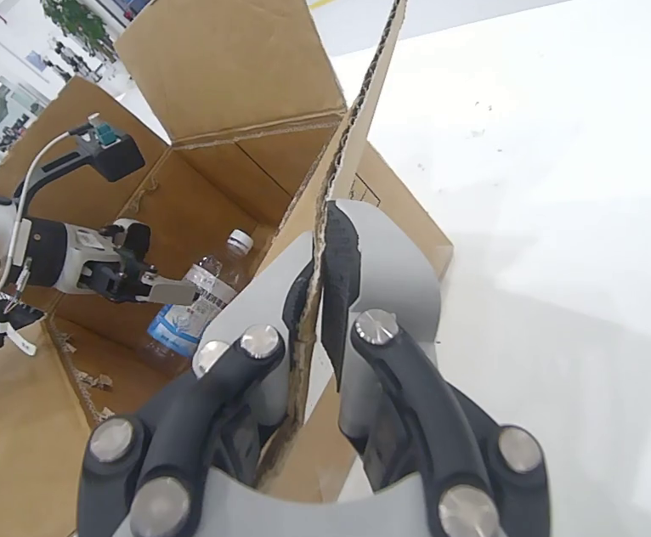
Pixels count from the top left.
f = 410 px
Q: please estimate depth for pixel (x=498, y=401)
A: I'd say 26.9 cm.
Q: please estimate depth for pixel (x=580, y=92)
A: I'd say 34.5 cm.
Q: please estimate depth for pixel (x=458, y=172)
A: I'd say 38.8 cm.
